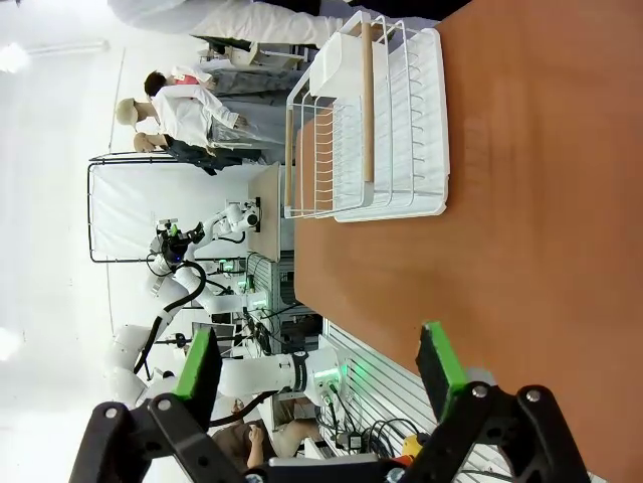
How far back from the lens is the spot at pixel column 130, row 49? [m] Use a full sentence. The estimated depth of the spot at pixel column 130, row 49 from the camera is 3.95m.
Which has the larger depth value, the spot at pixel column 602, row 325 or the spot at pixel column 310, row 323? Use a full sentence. Of the spot at pixel column 602, row 325 and the spot at pixel column 310, row 323, the more remote from the camera is the spot at pixel column 310, row 323.
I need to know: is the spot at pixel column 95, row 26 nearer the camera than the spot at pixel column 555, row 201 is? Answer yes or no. no
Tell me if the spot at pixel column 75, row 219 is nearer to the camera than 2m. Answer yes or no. no
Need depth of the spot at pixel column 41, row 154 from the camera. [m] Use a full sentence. The camera is separated from the spot at pixel column 41, row 154 by 3.56m.
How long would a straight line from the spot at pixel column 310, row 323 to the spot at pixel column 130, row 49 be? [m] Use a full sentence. The spot at pixel column 310, row 323 and the spot at pixel column 130, row 49 are 4.34m apart.
